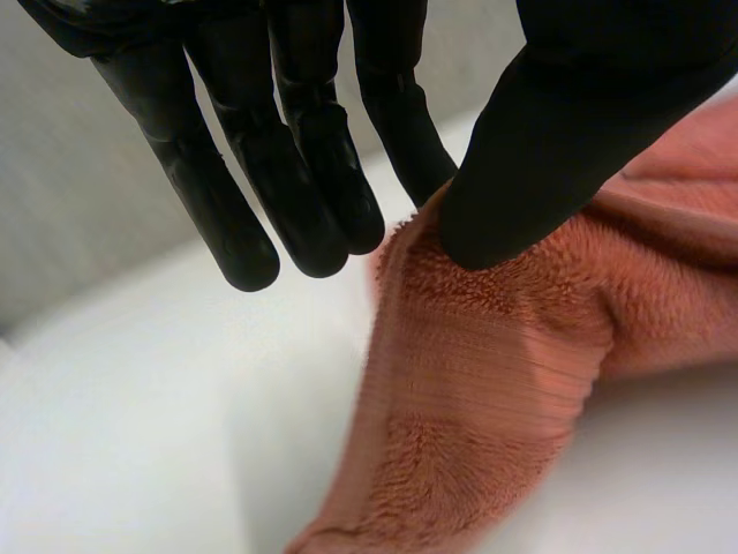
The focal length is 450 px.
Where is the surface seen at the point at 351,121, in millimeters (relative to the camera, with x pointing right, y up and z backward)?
(-29, 243, -691)

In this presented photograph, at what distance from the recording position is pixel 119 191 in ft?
1.976

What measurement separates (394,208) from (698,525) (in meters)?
0.413

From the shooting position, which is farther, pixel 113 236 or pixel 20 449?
pixel 113 236

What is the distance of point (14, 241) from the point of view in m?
0.576

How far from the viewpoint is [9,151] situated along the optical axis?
1.782ft

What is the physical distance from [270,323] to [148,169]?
0.352 metres

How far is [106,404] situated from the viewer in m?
0.378

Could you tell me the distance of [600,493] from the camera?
7.90 inches

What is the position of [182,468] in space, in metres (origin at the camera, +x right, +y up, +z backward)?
(-0.117, -0.117, -0.282)

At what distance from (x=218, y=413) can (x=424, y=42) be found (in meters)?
0.624

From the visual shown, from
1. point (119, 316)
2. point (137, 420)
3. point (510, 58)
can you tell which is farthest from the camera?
point (510, 58)

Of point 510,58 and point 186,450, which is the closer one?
point 186,450

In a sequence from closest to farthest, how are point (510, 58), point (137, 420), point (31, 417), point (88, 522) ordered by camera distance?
1. point (88, 522)
2. point (137, 420)
3. point (31, 417)
4. point (510, 58)

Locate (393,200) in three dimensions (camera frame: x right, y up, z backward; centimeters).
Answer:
(2.9, 10.0, -56.2)

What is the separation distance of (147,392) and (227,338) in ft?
0.253

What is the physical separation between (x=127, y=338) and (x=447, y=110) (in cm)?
58.2

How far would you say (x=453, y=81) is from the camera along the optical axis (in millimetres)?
733

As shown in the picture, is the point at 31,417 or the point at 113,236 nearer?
the point at 31,417

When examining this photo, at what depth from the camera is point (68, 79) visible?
0.540 meters

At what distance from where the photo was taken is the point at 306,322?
0.379 meters

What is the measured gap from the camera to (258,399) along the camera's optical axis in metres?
0.314

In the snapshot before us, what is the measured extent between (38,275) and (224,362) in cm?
40.3
